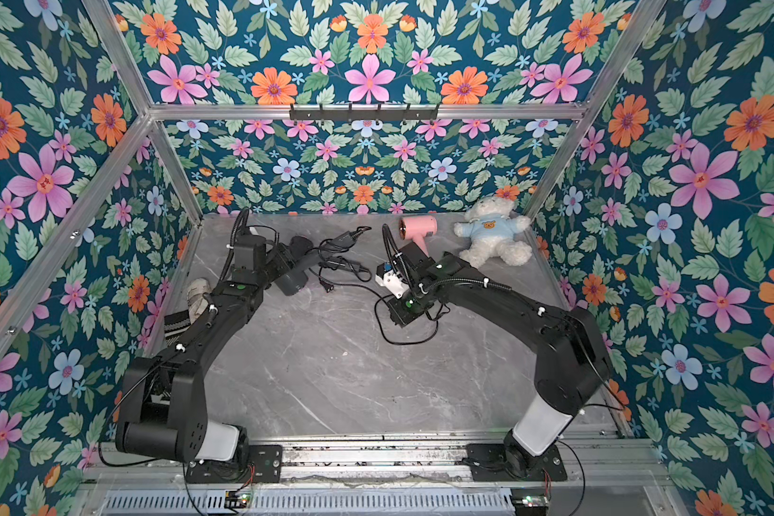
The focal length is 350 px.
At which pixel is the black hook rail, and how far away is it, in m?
(321, 115), 0.934 m
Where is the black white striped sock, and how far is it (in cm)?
(173, 322), 96.2 cm
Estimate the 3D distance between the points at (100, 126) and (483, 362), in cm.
109.1
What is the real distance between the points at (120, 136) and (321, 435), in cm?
87.4
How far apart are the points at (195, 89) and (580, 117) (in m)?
1.037
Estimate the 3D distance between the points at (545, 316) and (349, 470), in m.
0.530
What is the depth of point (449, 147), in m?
1.063
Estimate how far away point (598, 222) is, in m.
0.939
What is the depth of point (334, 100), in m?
0.945
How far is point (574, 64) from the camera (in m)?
0.875
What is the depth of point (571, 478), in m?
0.739
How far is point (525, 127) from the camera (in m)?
1.006
